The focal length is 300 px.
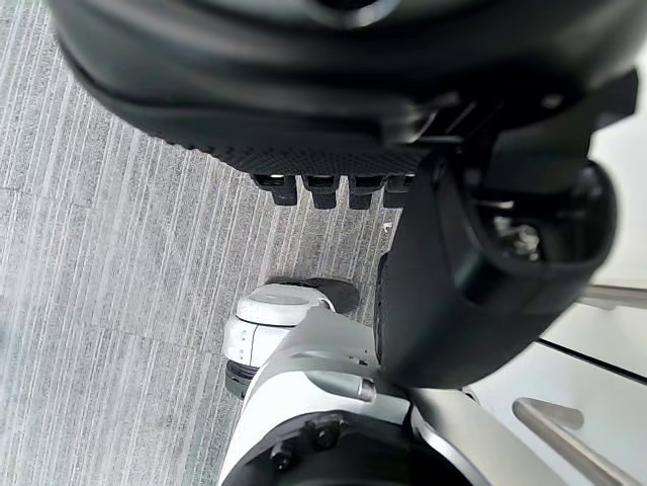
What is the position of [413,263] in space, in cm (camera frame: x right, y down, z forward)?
(1.5, 0.1, 6.0)

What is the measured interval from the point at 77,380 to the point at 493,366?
0.84m

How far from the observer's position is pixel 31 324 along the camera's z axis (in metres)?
0.62

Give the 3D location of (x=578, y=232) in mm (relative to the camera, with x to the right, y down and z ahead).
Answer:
(36, -4, 46)

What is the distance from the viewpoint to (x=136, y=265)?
61.8 centimetres

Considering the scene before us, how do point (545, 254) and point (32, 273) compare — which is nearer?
point (545, 254)

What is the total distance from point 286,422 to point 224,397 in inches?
24.48

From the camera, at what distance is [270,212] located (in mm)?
617

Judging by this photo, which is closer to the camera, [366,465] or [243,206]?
[366,465]

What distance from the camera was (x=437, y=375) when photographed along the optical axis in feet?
0.23

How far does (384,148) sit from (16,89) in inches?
36.78

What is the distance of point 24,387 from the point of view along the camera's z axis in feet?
2.07

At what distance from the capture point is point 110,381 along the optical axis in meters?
0.62

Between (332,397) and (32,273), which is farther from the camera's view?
(32,273)

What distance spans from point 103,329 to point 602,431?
77.7cm

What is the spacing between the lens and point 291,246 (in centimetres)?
61.8

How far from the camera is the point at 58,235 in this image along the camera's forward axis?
0.62 metres

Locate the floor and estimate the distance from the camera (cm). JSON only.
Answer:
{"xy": [100, 305], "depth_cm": 61.9}
